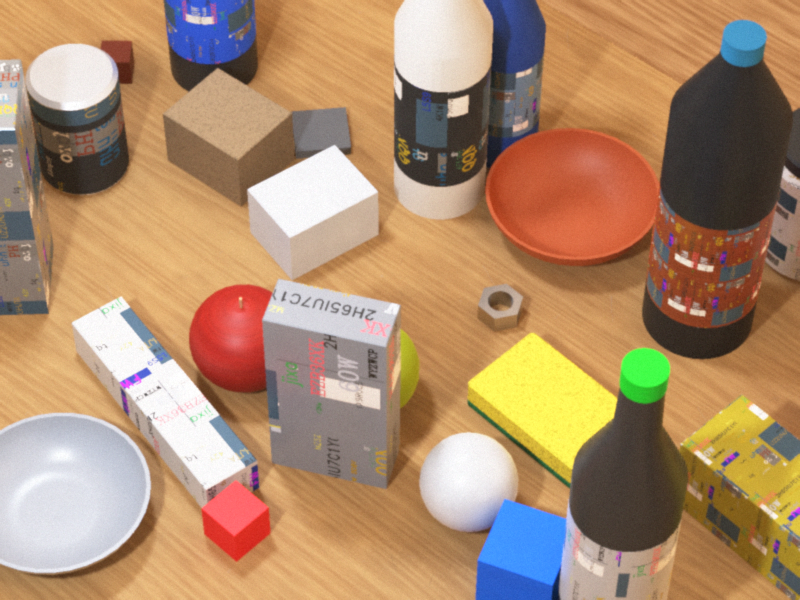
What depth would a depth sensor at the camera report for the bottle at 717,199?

about 5.4 ft

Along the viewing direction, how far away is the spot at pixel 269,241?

about 6.0 ft

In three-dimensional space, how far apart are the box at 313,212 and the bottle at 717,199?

about 1.1 ft

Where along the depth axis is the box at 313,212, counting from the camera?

about 6.0 ft

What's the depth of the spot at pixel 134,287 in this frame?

about 6.0 ft

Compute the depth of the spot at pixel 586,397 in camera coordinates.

about 5.7 ft

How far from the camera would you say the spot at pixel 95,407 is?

about 5.8 ft

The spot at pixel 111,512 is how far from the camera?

about 5.6 ft

